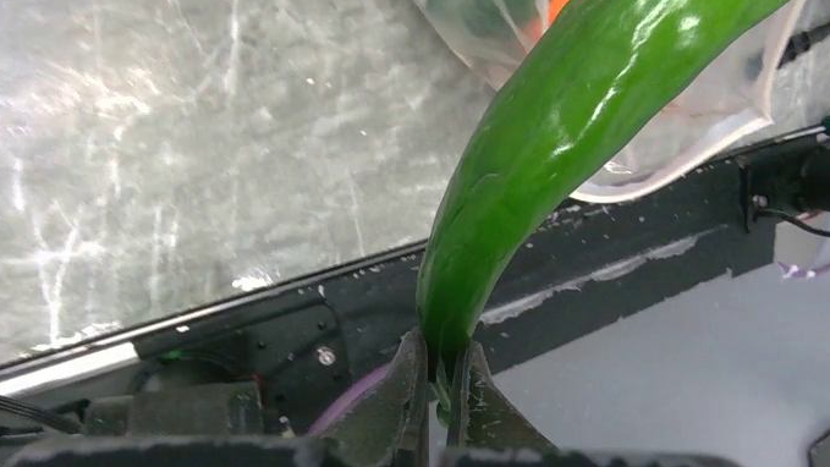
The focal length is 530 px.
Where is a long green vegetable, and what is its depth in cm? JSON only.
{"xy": [631, 43], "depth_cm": 9.4}
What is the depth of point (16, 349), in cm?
29.1
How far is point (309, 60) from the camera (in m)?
0.321
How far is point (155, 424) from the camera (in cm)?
21.4
